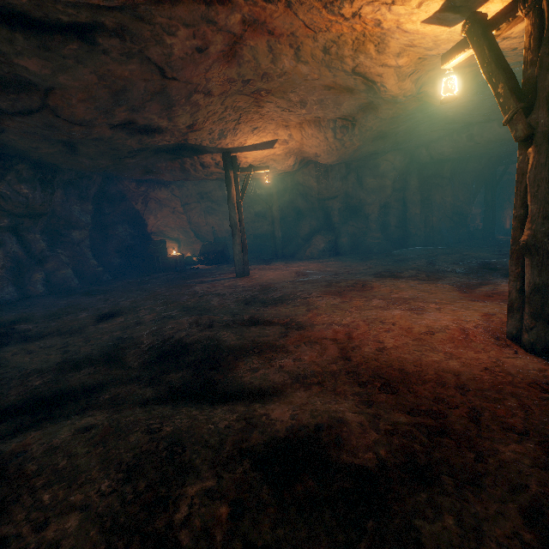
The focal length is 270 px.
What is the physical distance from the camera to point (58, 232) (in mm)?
12570

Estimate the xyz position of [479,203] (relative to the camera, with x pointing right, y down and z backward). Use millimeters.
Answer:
(15500, -5362, -20797)

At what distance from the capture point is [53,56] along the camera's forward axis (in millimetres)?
4555

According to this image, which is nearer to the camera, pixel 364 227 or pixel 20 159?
pixel 20 159

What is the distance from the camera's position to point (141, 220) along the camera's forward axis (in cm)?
1745

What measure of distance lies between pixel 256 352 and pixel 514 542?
3.14 m

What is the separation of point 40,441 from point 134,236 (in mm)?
16223

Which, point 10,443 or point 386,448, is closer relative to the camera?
point 386,448

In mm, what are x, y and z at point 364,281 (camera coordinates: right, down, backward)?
(2399, 195, -7348)

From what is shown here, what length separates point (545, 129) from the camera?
298cm

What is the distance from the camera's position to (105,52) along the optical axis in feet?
15.6

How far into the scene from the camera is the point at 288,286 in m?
8.00

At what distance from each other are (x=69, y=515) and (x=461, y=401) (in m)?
3.27

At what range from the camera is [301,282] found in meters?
8.27

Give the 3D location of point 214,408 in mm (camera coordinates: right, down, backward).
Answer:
(-618, 1392, -2846)

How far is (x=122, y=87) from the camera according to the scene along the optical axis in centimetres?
564

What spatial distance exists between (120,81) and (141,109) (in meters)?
1.03

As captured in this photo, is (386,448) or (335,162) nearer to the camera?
(386,448)

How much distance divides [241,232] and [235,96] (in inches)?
180

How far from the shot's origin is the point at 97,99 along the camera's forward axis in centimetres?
573

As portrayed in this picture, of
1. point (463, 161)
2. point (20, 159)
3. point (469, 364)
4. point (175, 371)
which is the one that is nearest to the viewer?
point (469, 364)

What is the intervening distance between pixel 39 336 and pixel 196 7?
6941 mm

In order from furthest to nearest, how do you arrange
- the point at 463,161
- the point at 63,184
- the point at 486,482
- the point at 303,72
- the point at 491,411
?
the point at 463,161 → the point at 63,184 → the point at 303,72 → the point at 491,411 → the point at 486,482
